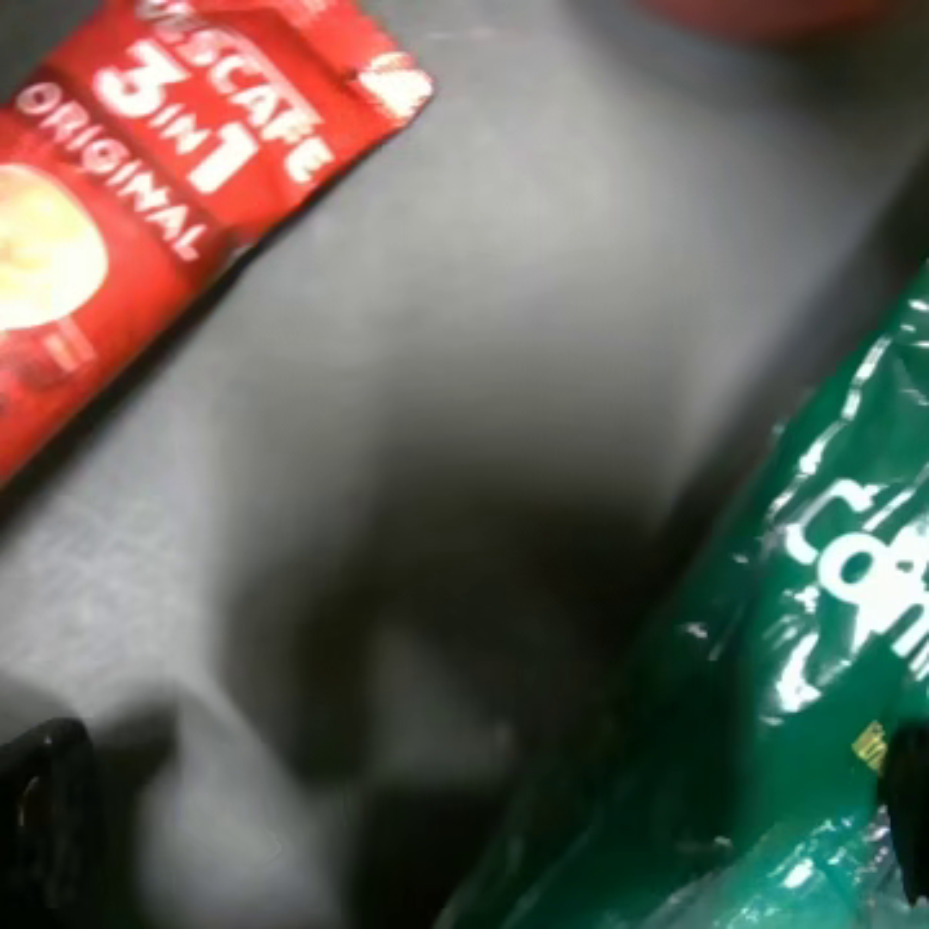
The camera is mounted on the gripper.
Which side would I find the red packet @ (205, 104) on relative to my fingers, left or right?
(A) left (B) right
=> A
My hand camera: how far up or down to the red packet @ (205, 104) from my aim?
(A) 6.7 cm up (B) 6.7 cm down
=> A
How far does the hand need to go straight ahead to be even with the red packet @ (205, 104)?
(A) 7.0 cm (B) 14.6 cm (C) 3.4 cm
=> C
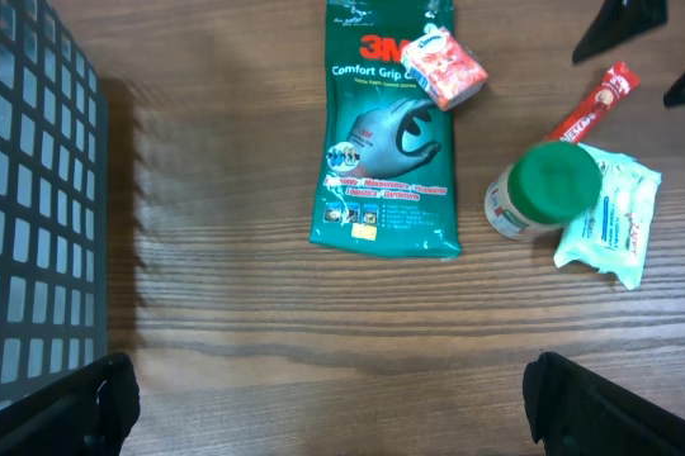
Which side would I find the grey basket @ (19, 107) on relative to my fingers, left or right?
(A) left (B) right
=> A
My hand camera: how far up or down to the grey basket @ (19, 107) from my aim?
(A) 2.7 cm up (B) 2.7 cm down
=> A
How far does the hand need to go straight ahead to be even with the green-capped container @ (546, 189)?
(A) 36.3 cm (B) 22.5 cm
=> B
